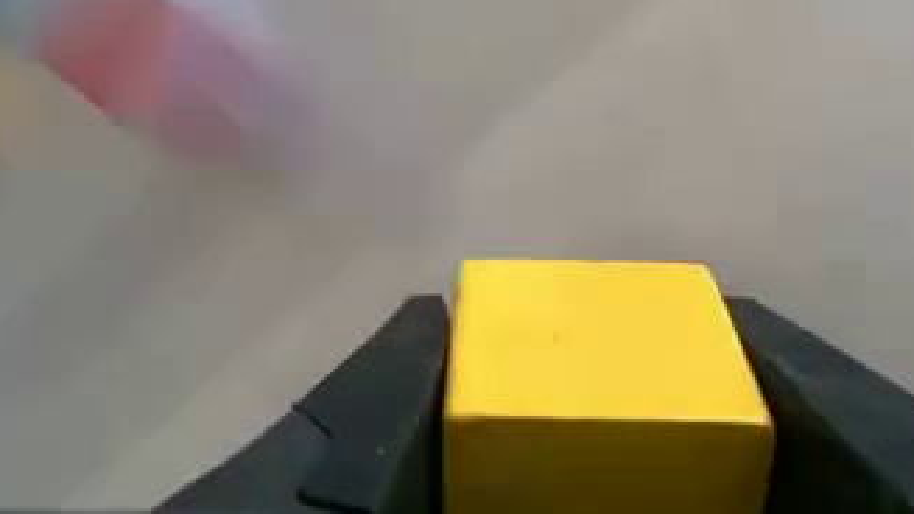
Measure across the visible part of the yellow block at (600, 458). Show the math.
Actual size ≈ 2.8 cm
Endpoints: (443, 458), (772, 458)
Size in the image = 772 - 443 = 329 px
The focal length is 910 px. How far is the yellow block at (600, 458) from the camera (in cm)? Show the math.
Distance from the camera = focal length × actual size / size in the image = 910 × 2.8 / 329 = 7.7 cm
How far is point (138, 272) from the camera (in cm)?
23.4
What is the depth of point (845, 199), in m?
0.211
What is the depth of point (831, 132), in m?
0.213
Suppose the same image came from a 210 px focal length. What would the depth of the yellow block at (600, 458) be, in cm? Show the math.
Distance from the camera = focal length × actual size / size in the image = 210 × 2.8 / 329 = 1.8 cm
